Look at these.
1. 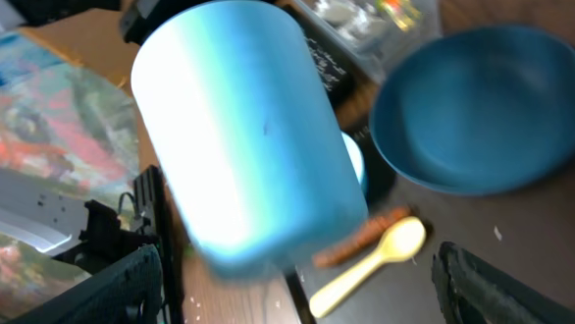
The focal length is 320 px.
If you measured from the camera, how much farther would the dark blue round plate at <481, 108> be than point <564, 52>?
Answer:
2.6 in
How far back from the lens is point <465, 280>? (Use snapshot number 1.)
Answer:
3.1 in
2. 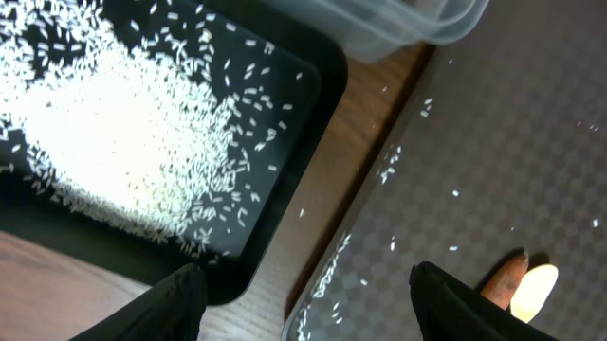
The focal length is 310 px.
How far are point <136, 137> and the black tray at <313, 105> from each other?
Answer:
5.0 in
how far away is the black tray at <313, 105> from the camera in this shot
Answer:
8.9 in
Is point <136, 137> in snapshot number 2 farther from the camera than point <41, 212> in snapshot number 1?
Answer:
No
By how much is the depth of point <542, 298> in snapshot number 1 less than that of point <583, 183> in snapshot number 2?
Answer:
8.0 in
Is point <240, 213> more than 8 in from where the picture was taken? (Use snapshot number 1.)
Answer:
No
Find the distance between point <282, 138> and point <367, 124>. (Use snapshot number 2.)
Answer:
2.6 in
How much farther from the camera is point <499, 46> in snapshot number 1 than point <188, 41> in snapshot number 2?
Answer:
5.4 in
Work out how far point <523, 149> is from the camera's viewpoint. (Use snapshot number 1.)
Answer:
12.5 in
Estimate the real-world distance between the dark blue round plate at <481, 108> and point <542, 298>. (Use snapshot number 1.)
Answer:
14.1 in
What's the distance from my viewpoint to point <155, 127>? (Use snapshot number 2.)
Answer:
8.4 in
